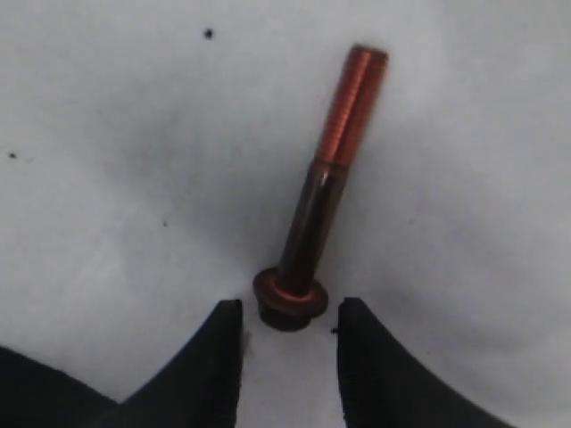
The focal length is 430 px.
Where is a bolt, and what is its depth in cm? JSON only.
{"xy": [326, 187], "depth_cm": 11.1}
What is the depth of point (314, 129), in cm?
10.9
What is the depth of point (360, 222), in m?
0.123
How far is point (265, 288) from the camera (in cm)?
12.0
